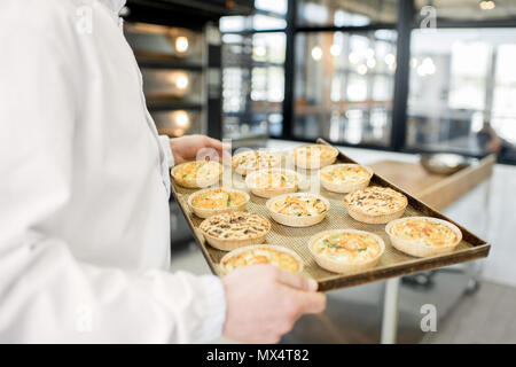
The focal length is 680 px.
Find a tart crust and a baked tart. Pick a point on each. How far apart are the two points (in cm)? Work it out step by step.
Tart crust: pixel (262, 248), depth ≈ 98.4 cm
Baked tart: pixel (262, 258), depth ≈ 94.7 cm
Difference in the image plane ≈ 1.1 cm
Depth difference = 98.4 − 94.7 = 3.7 cm
Distance = √(difference in the image plane² + depth difference²) = √(1.1² + 3.7²) = 3.9 cm
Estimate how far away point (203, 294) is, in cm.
78.2
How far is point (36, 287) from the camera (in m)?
0.730
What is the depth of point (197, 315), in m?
0.772
